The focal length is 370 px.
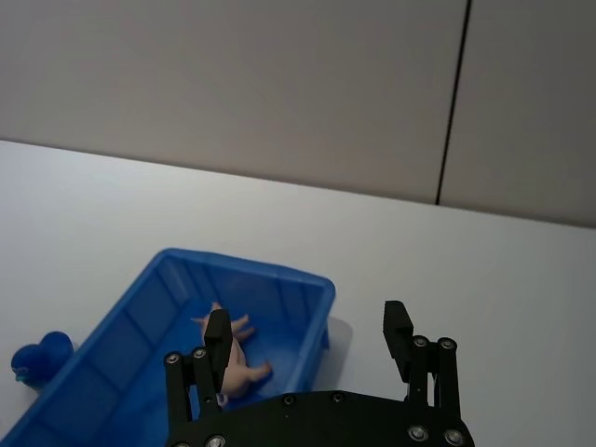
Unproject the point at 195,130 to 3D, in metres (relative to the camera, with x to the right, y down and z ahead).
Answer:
(-0.154, -0.143, 0.562)

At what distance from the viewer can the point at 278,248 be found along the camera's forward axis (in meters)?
0.443

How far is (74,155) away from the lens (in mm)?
686

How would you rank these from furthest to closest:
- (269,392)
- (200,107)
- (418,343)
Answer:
(200,107) → (269,392) → (418,343)

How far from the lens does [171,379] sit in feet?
0.434

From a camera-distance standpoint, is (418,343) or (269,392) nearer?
(418,343)

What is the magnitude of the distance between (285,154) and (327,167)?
0.064m

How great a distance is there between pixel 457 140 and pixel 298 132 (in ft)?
0.645

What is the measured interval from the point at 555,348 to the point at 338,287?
197 mm

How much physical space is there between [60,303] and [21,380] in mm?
116

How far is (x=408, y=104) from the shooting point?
405mm

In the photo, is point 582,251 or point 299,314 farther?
point 582,251

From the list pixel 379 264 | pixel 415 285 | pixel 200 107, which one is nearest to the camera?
pixel 415 285

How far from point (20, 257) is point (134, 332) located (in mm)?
286

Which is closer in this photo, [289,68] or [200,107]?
[289,68]

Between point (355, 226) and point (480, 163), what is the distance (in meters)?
0.159

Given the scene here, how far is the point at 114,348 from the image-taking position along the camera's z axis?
0.305 meters

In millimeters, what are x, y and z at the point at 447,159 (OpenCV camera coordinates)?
(178, -75, 429)

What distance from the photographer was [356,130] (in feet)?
1.484

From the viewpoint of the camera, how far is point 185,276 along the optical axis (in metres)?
0.362

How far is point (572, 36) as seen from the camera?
0.311 meters

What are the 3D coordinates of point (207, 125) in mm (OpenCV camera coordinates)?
(-132, -147, 545)

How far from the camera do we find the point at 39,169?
0.654 metres
